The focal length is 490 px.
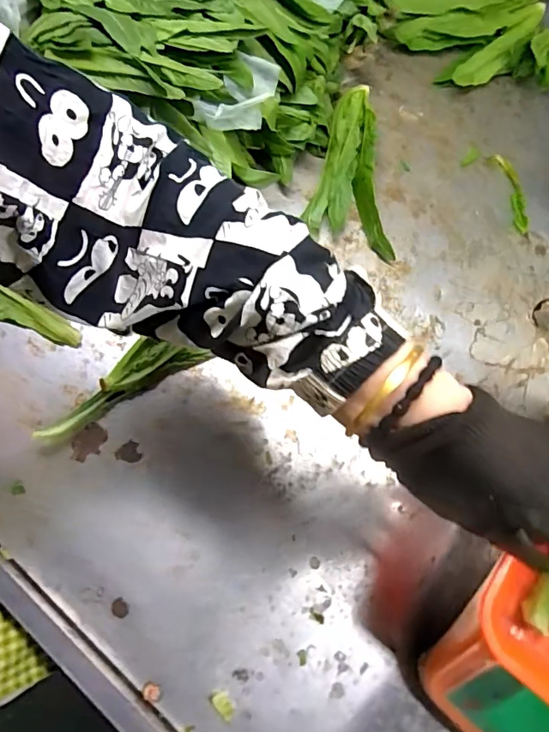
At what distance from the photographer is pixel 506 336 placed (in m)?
0.552

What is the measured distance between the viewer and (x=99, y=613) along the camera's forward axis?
0.445 meters

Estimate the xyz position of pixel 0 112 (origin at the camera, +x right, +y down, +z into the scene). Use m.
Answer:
(-0.124, -0.114, 0.200)

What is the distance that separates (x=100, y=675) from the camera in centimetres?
42.4

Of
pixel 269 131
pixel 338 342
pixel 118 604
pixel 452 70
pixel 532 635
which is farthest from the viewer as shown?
pixel 452 70

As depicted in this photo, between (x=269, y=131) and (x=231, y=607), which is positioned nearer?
(x=231, y=607)

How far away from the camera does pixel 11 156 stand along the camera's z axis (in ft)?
0.690

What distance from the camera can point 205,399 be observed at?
19.72 inches

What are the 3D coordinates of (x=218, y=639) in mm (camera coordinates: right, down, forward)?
(-51, 228, 452)

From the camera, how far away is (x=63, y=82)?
22.4cm

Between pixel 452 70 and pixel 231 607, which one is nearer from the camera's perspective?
pixel 231 607

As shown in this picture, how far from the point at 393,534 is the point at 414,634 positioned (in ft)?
0.260

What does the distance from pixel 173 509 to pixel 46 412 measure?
0.156 m

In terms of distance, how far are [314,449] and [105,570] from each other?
0.715 ft

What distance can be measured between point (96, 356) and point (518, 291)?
466 mm

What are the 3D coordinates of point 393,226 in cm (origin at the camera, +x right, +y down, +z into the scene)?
(13.5, -16.3, 56.5)

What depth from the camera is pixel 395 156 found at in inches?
23.74

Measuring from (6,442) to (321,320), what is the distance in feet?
1.199

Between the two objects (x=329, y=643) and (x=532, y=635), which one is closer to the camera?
(x=532, y=635)

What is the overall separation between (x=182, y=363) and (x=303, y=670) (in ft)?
0.928

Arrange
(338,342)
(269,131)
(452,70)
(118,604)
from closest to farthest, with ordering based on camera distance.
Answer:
(338,342), (118,604), (269,131), (452,70)

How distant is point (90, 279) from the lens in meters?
0.279

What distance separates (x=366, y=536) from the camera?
0.488 m
